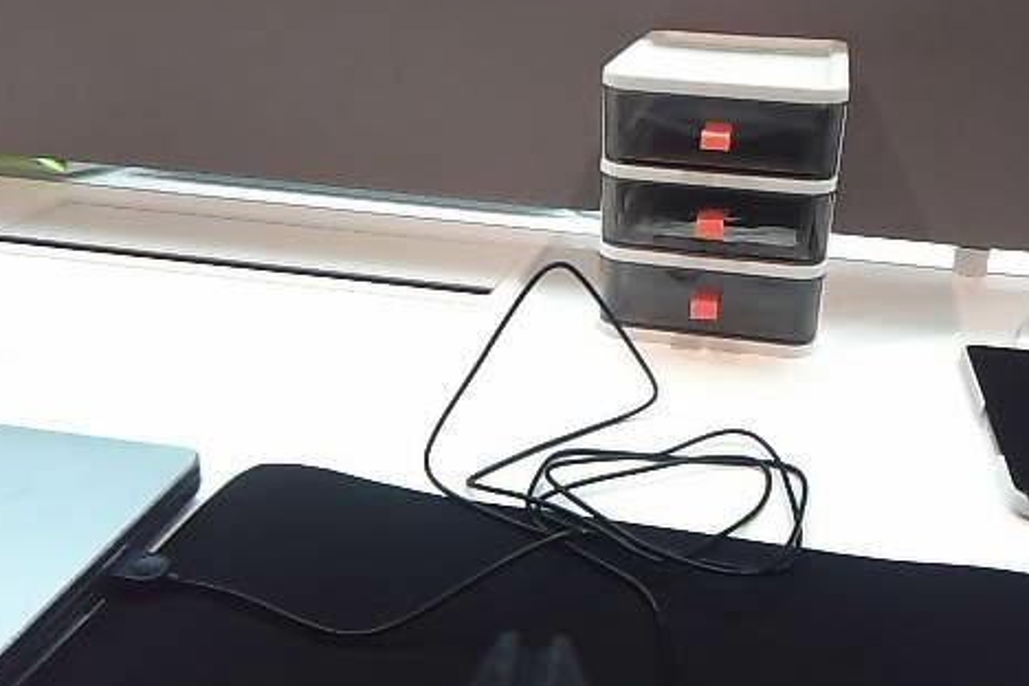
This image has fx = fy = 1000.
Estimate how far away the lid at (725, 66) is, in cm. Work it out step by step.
Physical size ≈ 13.1 cm
Edge pixels: (612, 60), (847, 73)
Size in pixels = √((847 - 612)² + (73 - 60)²) = 235 px
Depth = focal length · physical size / size in pixels = 1000 · 13.1 / 235 = 55.7 cm
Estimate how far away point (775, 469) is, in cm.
46.1
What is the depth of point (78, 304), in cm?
60.2
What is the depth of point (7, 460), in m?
0.409
